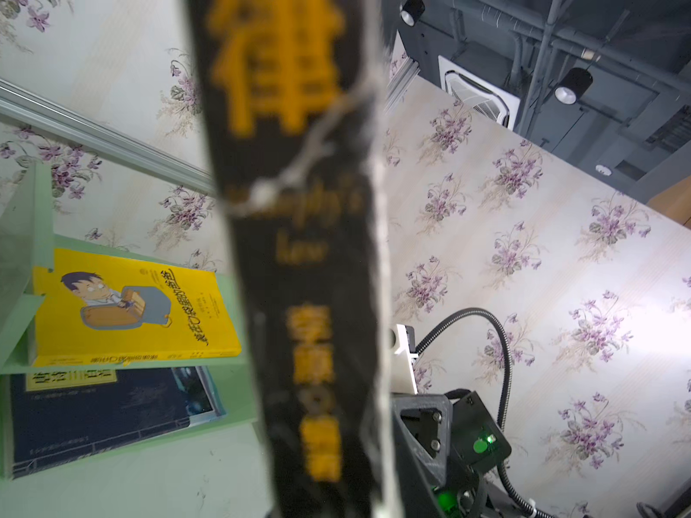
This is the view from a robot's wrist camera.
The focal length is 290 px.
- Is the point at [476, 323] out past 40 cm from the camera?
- Yep.
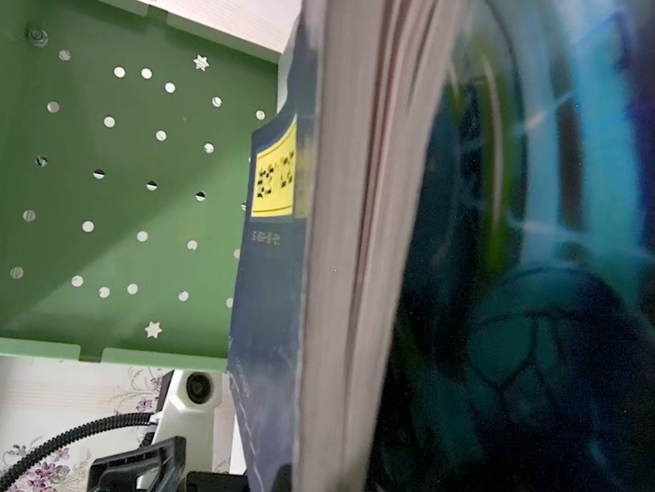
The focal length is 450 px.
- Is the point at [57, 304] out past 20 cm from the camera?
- Yep.
